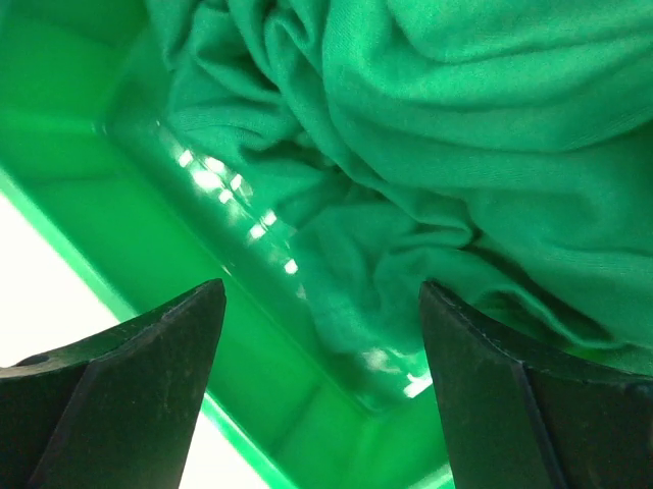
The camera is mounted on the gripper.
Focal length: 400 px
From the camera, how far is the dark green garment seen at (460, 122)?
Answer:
about 3.7 inches
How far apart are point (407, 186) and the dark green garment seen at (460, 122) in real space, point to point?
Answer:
about 1.5 inches
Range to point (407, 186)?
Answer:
about 5.1 inches
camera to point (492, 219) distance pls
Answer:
about 4.4 inches
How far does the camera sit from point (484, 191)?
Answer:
about 4.3 inches
